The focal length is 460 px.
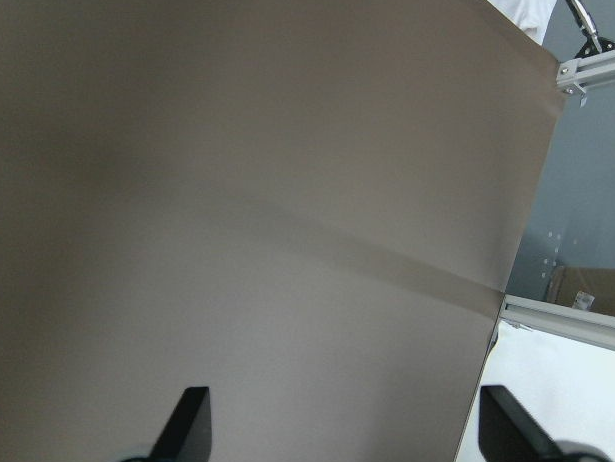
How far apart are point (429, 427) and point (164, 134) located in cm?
38.8

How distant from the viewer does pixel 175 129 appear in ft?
1.201

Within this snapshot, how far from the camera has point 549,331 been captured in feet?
1.570

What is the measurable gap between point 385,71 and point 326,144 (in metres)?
0.109

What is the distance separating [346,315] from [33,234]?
0.877 ft

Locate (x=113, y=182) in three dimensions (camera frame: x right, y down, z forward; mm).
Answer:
(-144, -36, 343)

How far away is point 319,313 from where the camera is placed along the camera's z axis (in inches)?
16.71

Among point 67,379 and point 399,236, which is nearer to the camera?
point 67,379

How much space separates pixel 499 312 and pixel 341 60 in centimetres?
33.6

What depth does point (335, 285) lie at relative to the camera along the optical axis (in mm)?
434

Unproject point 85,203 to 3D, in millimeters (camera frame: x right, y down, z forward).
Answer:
(-160, -20, 334)

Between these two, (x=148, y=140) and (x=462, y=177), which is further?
(x=462, y=177)

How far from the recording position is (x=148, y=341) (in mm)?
353

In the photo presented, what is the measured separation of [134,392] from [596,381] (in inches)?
23.80

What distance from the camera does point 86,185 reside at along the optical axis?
334mm

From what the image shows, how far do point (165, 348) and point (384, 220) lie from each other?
0.237 m

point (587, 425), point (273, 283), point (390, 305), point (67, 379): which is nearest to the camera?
point (67, 379)

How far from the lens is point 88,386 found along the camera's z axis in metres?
0.332

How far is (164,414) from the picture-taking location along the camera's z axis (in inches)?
14.04

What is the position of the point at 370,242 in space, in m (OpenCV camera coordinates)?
(0.062, 0.011, 0.455)

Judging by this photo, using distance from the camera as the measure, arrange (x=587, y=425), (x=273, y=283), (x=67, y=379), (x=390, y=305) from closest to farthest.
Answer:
(x=67, y=379), (x=273, y=283), (x=390, y=305), (x=587, y=425)

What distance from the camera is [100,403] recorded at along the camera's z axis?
0.335m

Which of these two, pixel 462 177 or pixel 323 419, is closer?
pixel 323 419
